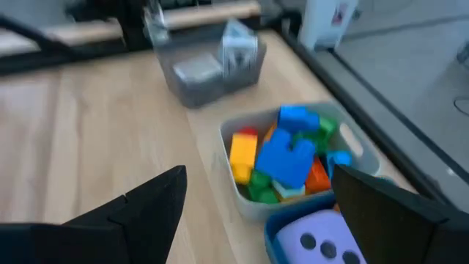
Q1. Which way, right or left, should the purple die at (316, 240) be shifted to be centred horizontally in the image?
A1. left

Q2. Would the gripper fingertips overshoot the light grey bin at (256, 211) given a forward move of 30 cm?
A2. yes

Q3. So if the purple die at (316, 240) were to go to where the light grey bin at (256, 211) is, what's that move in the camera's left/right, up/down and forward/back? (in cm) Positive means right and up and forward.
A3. [-5.7, 1.3, 5.2]

